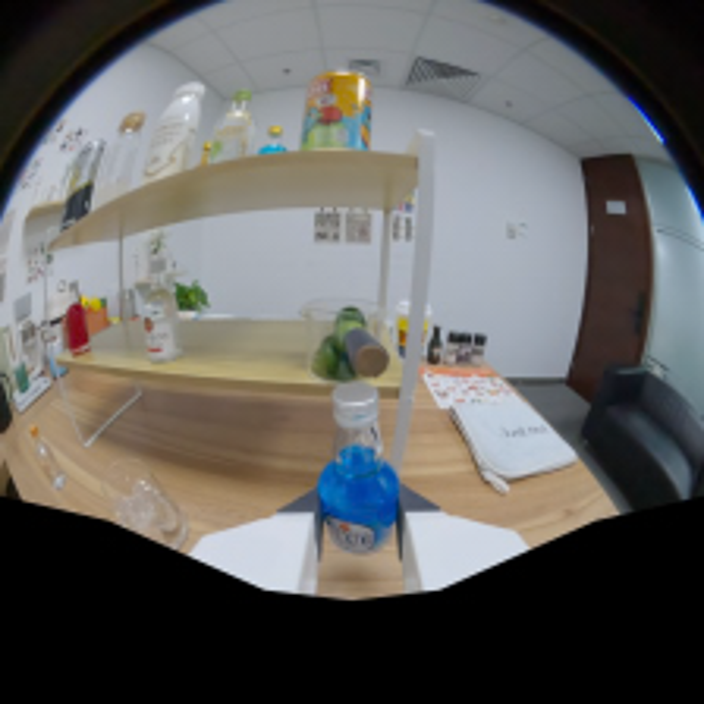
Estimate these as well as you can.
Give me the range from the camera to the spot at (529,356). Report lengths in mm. 2213 millimeters
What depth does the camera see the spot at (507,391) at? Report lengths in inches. 21.6 inches
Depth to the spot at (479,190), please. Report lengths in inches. 67.2 inches
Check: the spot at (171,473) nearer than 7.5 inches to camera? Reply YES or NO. NO
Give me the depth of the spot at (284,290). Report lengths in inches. 78.5 inches
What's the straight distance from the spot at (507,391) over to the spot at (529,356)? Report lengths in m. 2.128 meters
